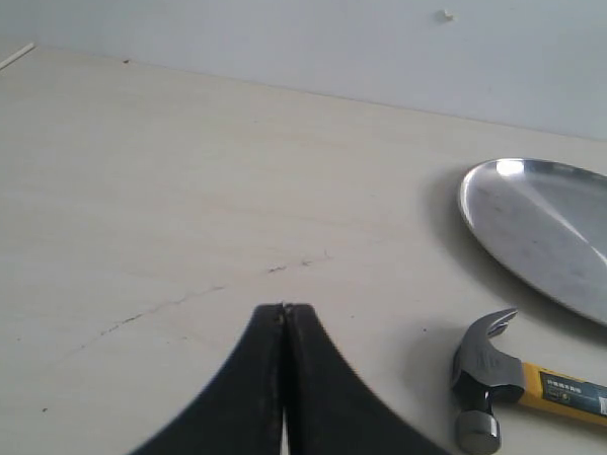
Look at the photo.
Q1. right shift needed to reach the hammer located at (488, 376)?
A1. Yes

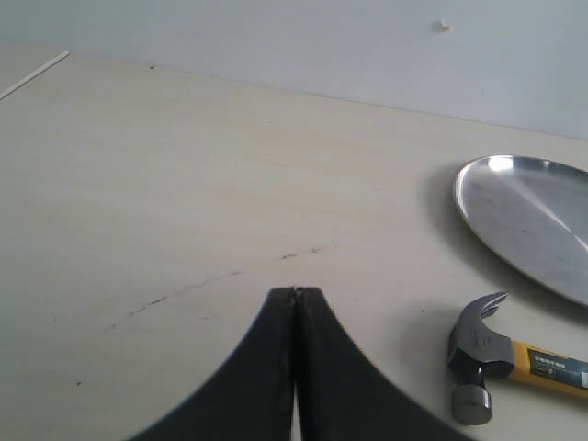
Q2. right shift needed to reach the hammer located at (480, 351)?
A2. Yes

